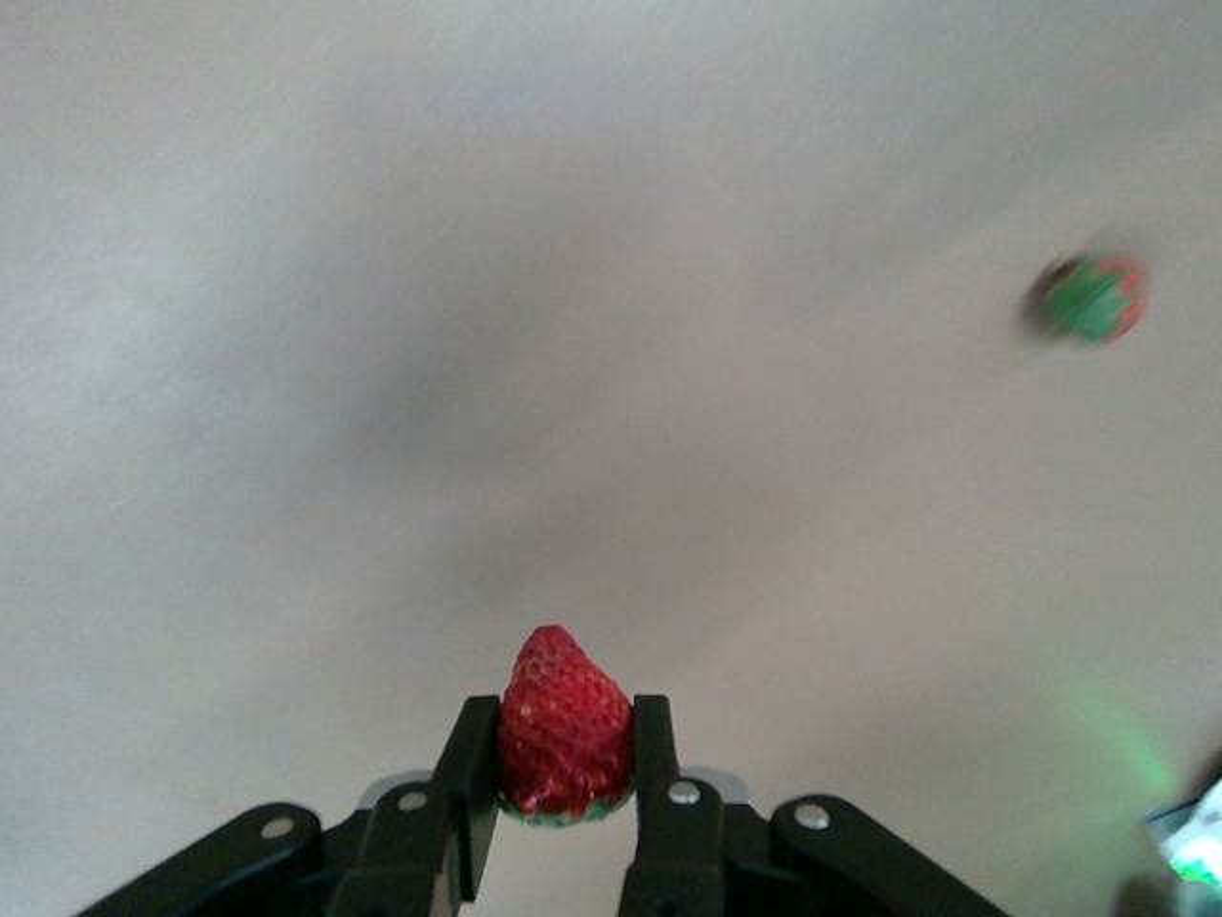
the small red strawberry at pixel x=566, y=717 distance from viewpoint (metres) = 0.140
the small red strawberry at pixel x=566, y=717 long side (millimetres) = 39
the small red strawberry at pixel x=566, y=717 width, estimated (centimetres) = 2.6
